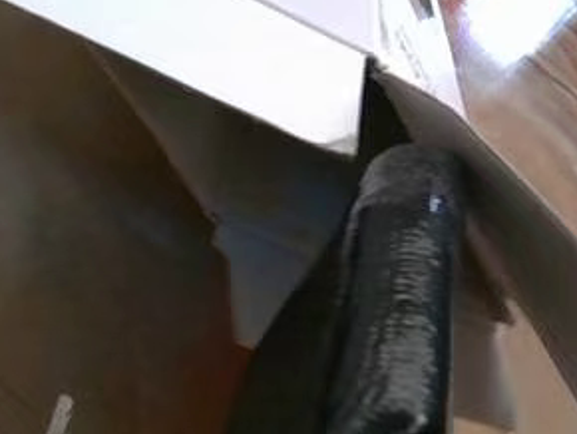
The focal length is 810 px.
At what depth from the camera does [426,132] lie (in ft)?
0.345

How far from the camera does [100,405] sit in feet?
0.325

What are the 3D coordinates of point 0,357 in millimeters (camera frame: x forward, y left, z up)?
(97, 32, -16)

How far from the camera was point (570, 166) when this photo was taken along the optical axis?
303 millimetres

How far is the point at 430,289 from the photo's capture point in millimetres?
72

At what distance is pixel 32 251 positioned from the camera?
0.352 feet

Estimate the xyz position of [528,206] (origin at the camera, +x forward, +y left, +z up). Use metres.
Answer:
(0.095, -0.029, 0.001)

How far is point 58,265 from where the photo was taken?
108 millimetres

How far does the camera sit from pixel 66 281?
108 mm

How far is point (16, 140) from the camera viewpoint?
114 mm

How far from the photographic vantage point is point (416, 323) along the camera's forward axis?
0.070m
